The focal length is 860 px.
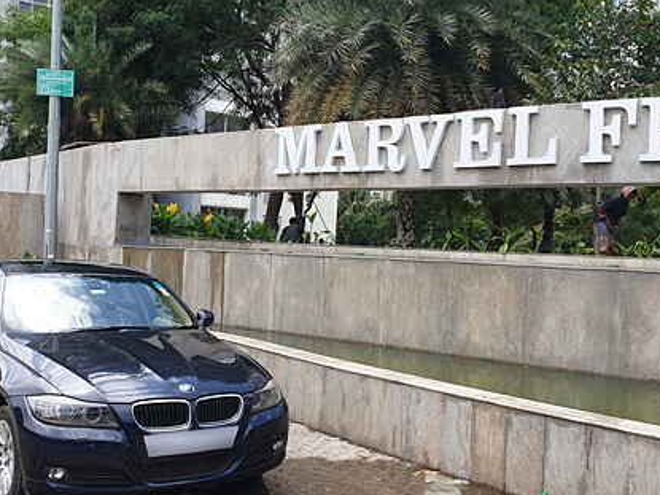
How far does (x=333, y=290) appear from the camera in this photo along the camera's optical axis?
36.1 feet

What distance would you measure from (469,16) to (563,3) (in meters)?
6.00

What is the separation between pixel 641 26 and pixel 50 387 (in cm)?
1512

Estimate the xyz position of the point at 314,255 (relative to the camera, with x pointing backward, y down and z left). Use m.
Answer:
(-11.38, 0.11, 0.21)

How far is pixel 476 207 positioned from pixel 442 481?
12994 mm

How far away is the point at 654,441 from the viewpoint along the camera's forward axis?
535cm

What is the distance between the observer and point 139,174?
45.6ft

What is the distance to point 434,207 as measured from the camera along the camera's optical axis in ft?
60.8

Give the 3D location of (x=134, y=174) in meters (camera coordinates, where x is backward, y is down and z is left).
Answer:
(-13.96, -1.18, 3.16)

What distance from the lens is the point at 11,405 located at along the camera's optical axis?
5.18 m

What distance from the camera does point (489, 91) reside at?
16.2 metres

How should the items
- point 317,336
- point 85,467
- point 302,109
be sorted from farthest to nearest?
1. point 302,109
2. point 317,336
3. point 85,467

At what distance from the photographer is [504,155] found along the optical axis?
9.68 meters

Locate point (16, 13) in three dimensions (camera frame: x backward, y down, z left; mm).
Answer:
(-27937, -7522, 10075)

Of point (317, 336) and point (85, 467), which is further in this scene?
point (317, 336)

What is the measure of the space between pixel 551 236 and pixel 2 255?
32.7 feet

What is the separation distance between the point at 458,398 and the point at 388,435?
863 millimetres

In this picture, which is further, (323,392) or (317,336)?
(317,336)

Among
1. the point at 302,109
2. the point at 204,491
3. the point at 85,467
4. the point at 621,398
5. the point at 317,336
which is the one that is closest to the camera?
the point at 85,467

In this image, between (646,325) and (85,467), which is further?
(646,325)

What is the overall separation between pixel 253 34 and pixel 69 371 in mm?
18008

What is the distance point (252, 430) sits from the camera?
5.38 metres

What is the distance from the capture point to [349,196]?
30083 millimetres
